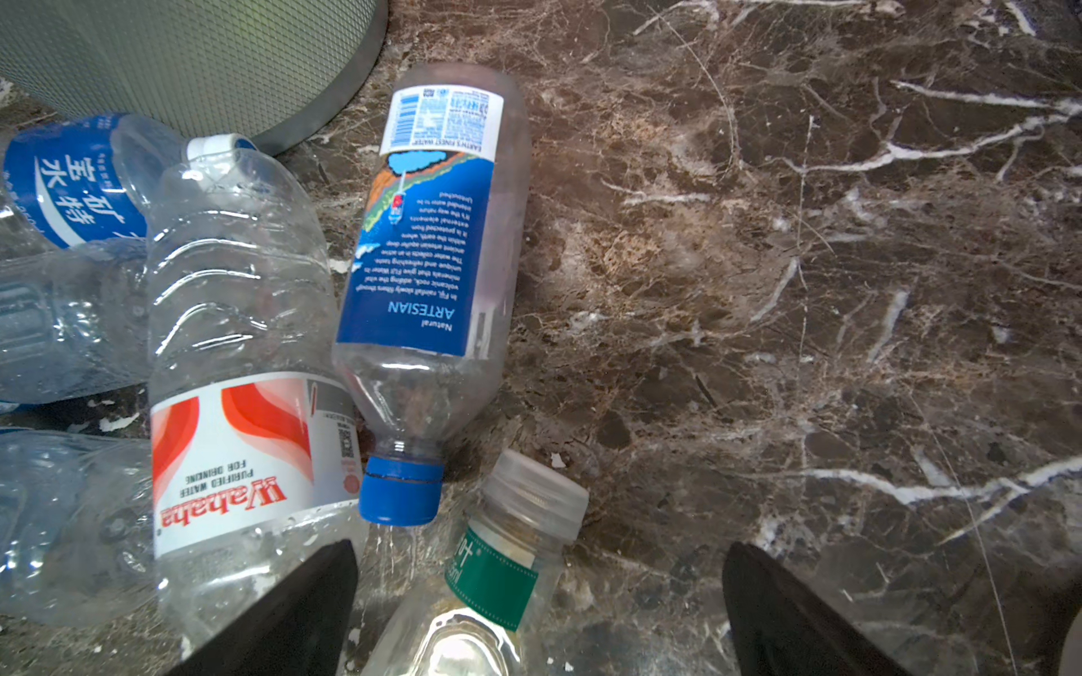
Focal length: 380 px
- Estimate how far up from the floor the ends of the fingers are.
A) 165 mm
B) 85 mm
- B)
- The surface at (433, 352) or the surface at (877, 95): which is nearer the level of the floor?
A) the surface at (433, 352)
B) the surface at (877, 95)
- B)
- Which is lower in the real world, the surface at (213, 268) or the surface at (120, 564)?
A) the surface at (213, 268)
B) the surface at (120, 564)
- B)
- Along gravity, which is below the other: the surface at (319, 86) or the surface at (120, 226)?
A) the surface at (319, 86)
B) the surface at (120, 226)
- A)
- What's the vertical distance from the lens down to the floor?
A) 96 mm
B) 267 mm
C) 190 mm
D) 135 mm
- C)
